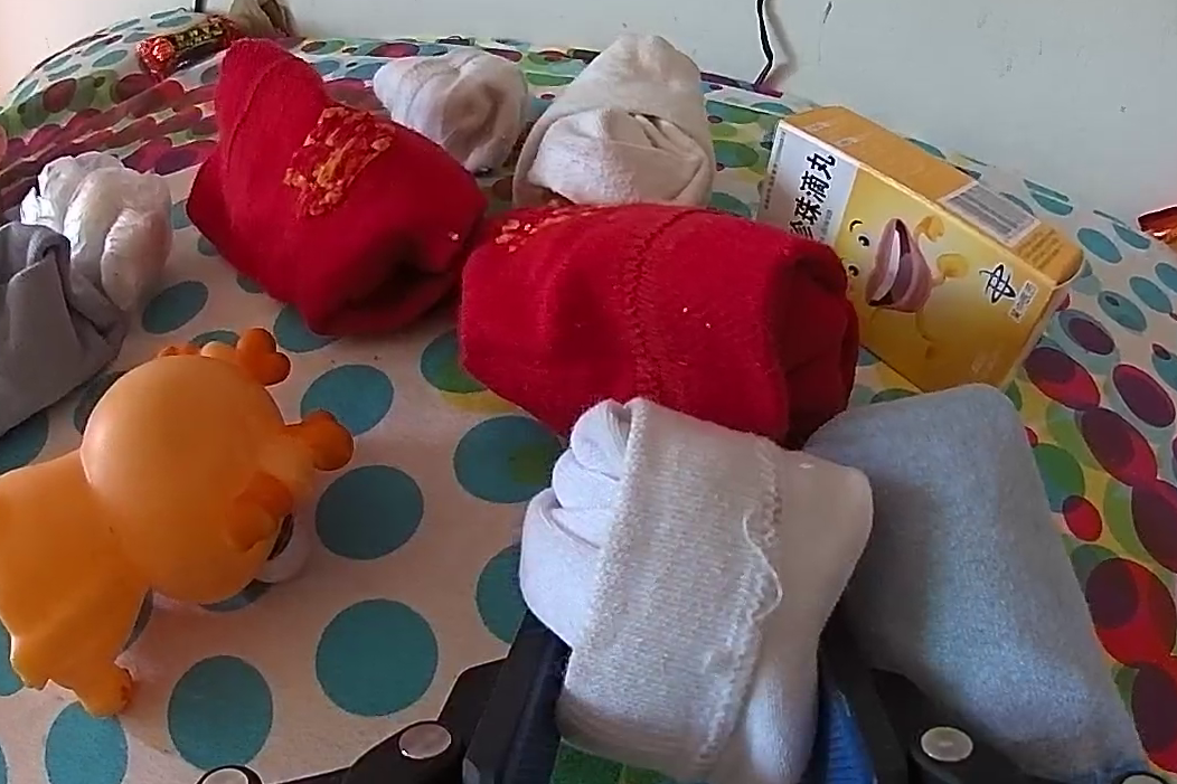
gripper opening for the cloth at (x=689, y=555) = 4.5 centimeters
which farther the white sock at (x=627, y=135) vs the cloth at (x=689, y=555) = the white sock
